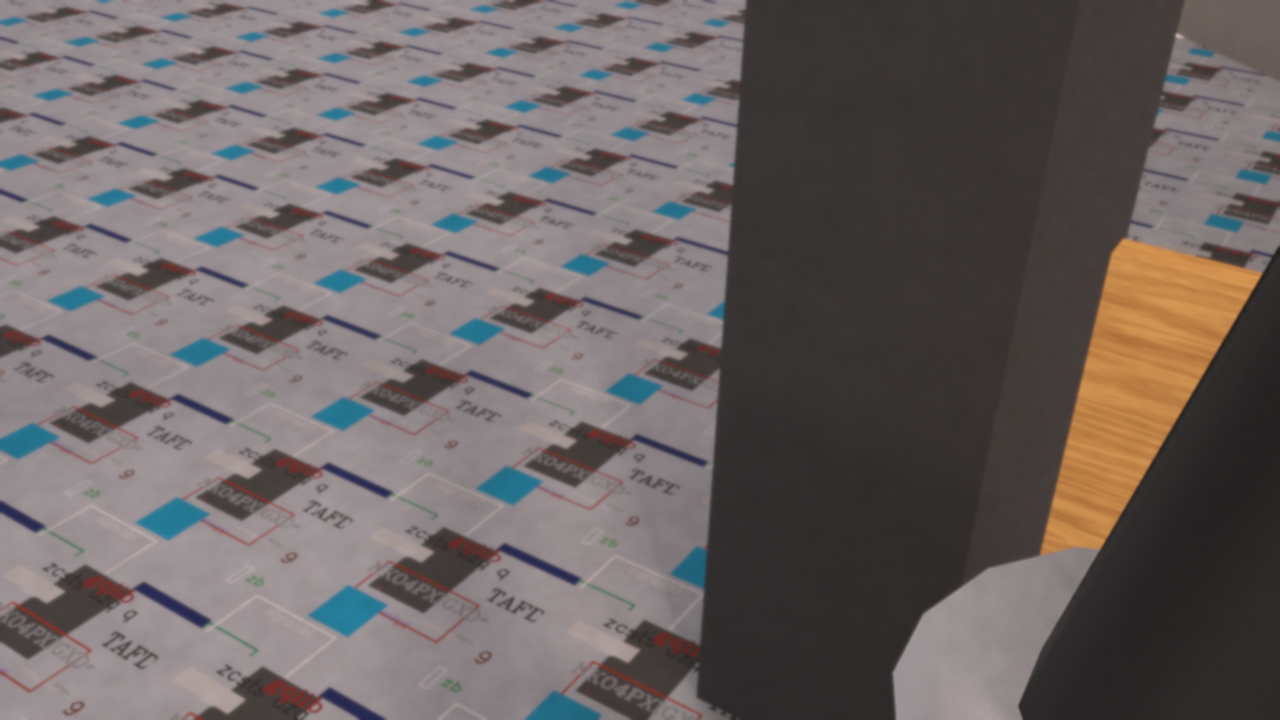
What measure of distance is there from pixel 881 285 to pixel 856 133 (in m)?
0.147

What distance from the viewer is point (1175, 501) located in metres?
0.237

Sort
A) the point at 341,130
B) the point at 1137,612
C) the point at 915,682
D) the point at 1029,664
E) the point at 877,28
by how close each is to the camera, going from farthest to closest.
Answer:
the point at 341,130
the point at 877,28
the point at 915,682
the point at 1029,664
the point at 1137,612

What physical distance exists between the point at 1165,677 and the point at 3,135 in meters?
3.445

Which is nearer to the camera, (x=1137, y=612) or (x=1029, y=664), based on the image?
(x=1137, y=612)

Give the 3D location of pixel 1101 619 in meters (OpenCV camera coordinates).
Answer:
(0.091, 0.051, 0.253)

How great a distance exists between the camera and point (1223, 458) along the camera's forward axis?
0.225 metres

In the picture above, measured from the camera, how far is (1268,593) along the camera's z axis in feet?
0.715

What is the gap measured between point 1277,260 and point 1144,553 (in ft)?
0.194

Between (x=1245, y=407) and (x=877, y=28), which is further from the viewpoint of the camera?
(x=877, y=28)

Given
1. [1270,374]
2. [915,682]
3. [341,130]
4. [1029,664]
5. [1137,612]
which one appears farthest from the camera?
[341,130]

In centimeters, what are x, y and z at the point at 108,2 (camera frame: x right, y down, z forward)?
(-176.4, -118.6, 424.9)

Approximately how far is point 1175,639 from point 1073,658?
3.0 cm

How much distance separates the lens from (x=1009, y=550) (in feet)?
4.826

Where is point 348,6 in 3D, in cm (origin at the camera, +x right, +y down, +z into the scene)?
(-97.8, -118.6, 429.5)

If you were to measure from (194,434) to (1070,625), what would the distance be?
6.489 feet

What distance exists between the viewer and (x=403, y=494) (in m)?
1.946

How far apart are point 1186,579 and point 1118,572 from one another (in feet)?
0.066

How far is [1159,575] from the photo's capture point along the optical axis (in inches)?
9.32

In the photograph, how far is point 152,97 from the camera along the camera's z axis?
345.6 centimetres

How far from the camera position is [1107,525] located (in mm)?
644

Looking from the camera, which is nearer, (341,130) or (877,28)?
(877,28)

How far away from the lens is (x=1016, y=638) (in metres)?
0.296
